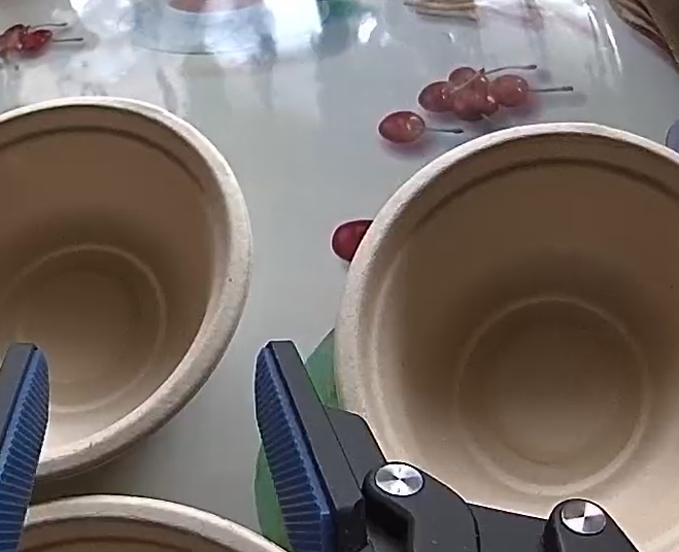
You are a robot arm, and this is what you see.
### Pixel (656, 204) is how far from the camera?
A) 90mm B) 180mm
B

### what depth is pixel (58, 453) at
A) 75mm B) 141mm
B

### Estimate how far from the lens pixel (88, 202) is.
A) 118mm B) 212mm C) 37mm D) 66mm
B

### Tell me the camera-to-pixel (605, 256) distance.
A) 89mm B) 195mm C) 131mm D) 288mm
B

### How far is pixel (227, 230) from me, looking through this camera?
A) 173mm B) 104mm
A

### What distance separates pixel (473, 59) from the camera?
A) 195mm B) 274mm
B

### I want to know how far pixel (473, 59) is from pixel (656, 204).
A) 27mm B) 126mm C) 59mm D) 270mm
B

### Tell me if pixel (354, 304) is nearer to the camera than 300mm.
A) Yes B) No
A

